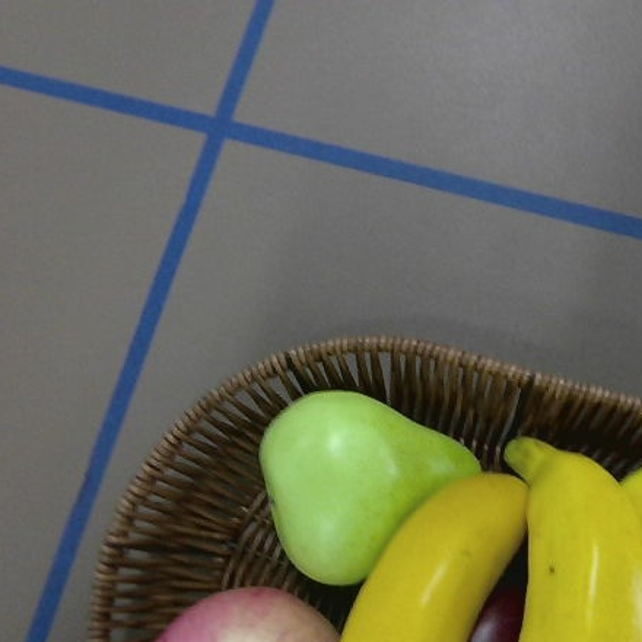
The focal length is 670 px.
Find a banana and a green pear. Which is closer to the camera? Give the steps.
Banana: at (476, 550), depth ~ 16.1 cm
Green pear: at (349, 466), depth ~ 21.6 cm
Comparison: 16.1 < 21.6
Closer: banana
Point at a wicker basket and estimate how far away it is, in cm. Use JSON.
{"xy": [190, 536], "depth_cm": 26.3}
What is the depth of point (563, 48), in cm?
30.2
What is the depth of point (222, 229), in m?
0.309
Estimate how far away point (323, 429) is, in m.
0.221
